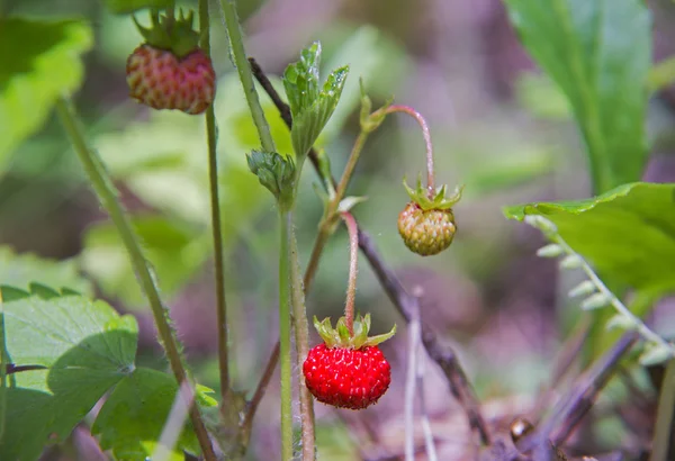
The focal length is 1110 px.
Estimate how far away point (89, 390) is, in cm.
14.5
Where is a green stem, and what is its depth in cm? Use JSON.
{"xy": [302, 347], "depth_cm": 14.8}
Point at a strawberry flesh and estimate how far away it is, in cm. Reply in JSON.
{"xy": [347, 376], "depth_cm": 14.0}
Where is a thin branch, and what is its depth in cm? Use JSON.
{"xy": [404, 300], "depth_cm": 18.4}
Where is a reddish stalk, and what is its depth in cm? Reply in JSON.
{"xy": [351, 270], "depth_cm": 14.5}
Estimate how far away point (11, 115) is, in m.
0.195
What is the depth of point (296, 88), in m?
0.145
